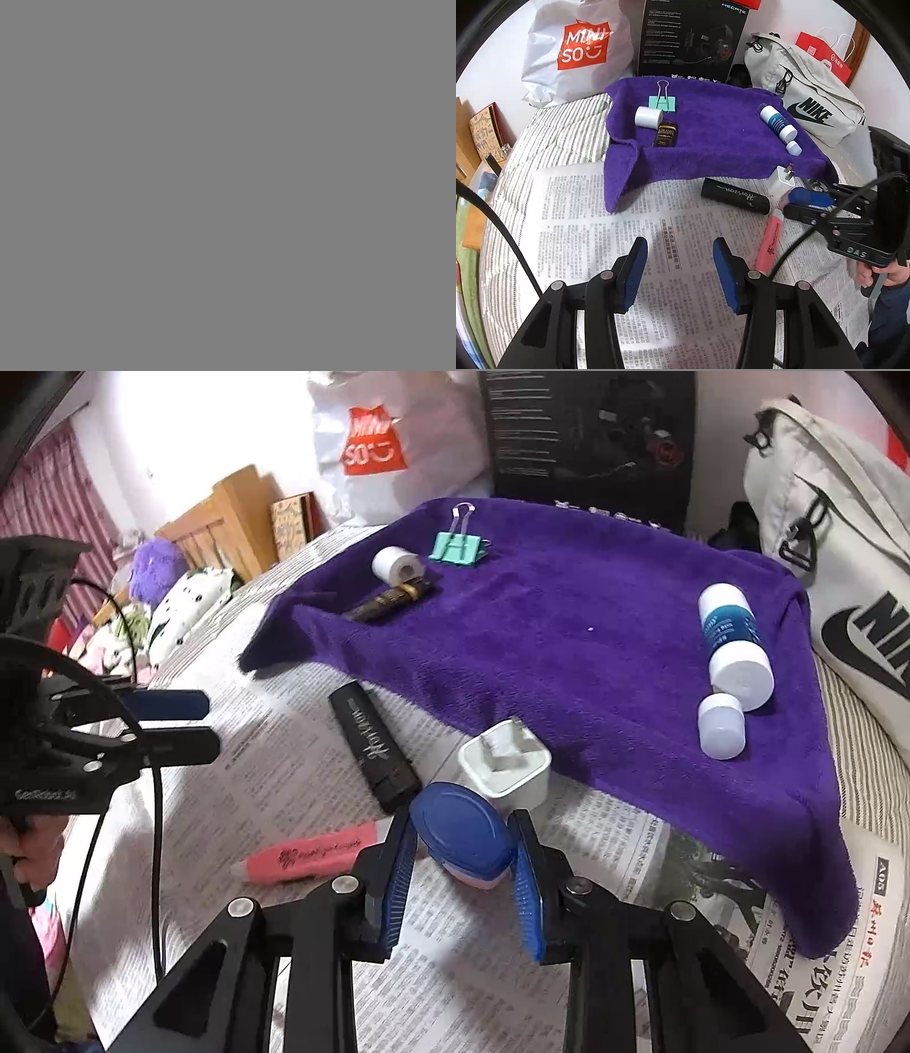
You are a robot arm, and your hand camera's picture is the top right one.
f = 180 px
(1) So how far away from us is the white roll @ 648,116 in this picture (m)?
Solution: about 0.20 meters
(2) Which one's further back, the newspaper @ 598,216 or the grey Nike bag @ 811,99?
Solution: the grey Nike bag
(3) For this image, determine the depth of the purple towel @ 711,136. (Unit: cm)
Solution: about 23 centimeters
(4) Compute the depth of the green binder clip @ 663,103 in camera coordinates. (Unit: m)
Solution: about 0.24 meters
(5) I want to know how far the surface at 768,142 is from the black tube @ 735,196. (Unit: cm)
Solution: about 15 centimeters
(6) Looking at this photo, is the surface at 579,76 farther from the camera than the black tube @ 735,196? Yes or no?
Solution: yes
